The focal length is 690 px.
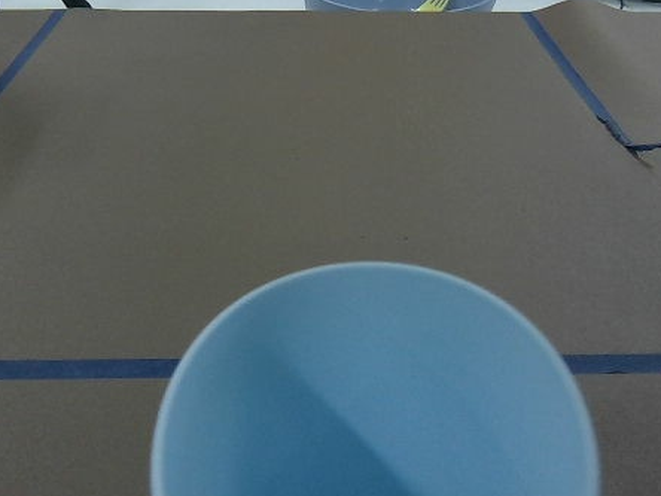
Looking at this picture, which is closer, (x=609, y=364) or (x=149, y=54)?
(x=609, y=364)

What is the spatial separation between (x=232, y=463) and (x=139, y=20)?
48.7 centimetres

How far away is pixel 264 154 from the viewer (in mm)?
403

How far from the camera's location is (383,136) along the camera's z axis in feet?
1.382

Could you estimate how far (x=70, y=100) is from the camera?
1.481 feet

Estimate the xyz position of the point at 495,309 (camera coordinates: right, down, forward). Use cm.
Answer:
(3.6, 1.3, 15.5)

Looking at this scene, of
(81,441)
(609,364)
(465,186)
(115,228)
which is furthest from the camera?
(465,186)

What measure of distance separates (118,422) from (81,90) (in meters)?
0.283

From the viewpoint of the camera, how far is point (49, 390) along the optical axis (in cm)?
26.7

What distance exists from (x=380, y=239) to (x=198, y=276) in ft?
0.296

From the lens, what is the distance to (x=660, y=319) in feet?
0.992

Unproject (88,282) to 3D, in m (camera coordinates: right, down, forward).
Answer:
(-0.110, 0.015, 0.315)

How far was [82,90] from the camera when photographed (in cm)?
46.3

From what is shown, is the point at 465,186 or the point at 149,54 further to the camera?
the point at 149,54

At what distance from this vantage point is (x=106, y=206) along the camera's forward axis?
360 millimetres

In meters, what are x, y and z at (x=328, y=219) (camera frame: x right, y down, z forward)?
(-0.001, -0.015, 0.354)

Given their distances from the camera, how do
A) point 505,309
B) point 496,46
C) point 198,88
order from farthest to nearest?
point 496,46, point 198,88, point 505,309

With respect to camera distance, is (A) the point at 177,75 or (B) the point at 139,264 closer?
(B) the point at 139,264

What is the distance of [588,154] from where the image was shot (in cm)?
40.9

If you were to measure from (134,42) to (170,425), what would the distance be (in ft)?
1.479

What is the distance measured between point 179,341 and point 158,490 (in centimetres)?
16.1

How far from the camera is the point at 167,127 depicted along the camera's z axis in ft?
1.395

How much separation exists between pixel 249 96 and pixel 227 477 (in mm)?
340
